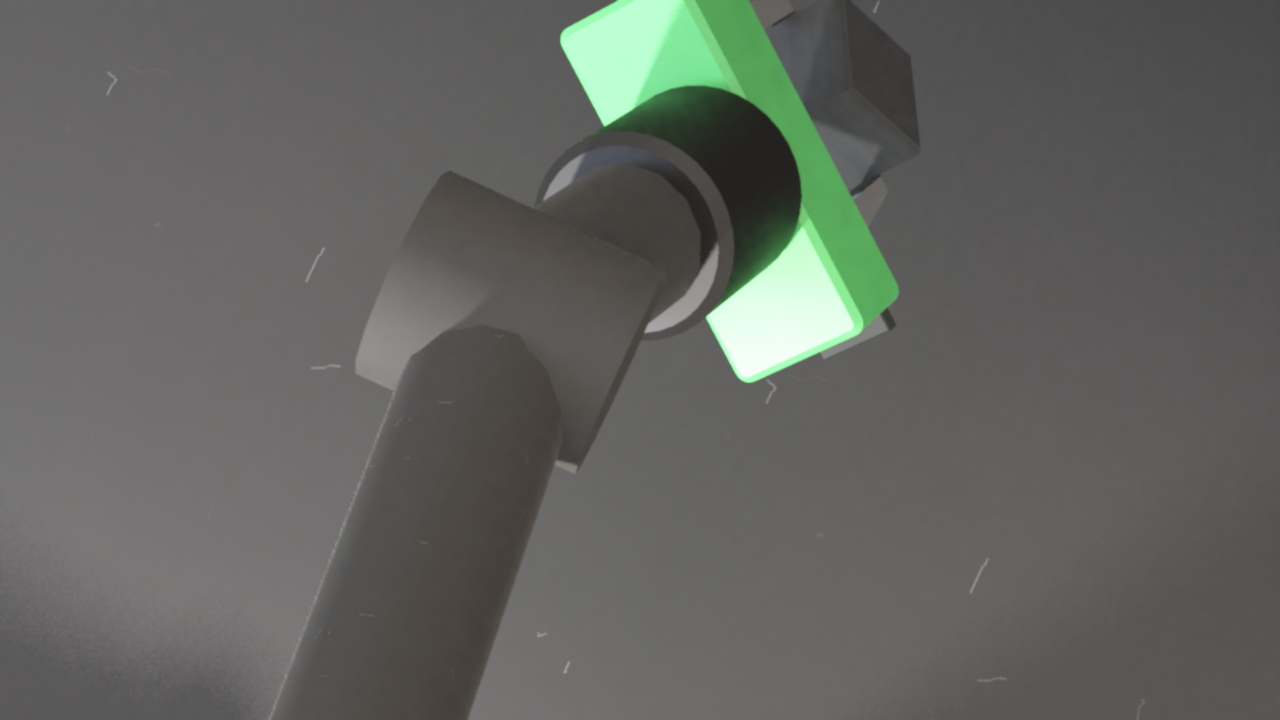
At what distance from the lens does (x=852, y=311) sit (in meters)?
0.860

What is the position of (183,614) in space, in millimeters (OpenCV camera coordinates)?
(-167, 93, 1185)

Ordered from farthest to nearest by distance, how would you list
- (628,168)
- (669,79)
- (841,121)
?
(841,121)
(669,79)
(628,168)

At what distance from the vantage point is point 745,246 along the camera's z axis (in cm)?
81.5

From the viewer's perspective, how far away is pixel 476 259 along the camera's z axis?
28.72 inches

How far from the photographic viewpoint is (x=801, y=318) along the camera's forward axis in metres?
0.865

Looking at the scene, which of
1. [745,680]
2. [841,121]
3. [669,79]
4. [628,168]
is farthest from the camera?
[745,680]

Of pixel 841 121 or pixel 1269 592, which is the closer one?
pixel 841 121

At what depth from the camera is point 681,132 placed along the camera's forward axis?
2.668 ft

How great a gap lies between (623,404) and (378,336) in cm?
46.2

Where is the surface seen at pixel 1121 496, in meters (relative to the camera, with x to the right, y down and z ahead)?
(0.177, 0.050, 1.188)

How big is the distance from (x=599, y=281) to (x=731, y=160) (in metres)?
0.096

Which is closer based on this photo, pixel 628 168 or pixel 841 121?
pixel 628 168

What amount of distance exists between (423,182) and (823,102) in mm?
307

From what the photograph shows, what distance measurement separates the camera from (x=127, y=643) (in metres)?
1.184

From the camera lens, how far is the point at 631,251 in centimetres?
77.1

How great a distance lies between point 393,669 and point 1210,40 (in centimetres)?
61.7

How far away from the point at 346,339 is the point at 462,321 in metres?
0.471

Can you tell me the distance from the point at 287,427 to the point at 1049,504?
0.281 meters

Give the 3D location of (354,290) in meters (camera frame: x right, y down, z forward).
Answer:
(-0.105, -0.026, 1.195)

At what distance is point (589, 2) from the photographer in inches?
47.36

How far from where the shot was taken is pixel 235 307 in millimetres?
1194

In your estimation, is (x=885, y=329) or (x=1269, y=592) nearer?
(x=885, y=329)
